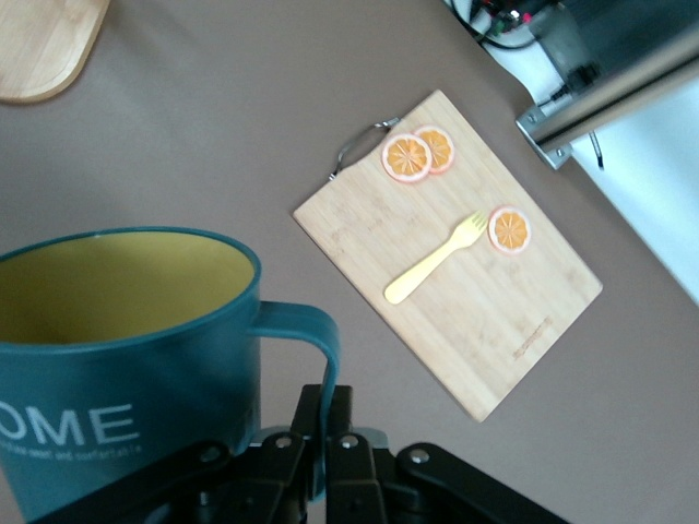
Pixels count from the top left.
What's the distance between the surface at (517, 400) and the surface at (25, 477)?
A. 258 mm
B. 518 mm
C. 129 mm
D. 1039 mm
B
Give me the range from the camera to the cup at pixel (121, 349).
A. 96 mm
B. 367 mm
C. 718 mm
D. 188 mm
A
How far does the surface at (204, 328) lie from the point of view of this shot?
A. 156 mm
B. 74 mm
C. 108 mm
D. 51 mm
C
Could you estimate how far the surface at (336, 340) is from the camera?
A. 313 mm
B. 202 mm
C. 131 mm
C
How far away does the surface at (517, 400) sit from the point where this was shot?
A. 525 mm
B. 2446 mm
C. 1133 mm
A
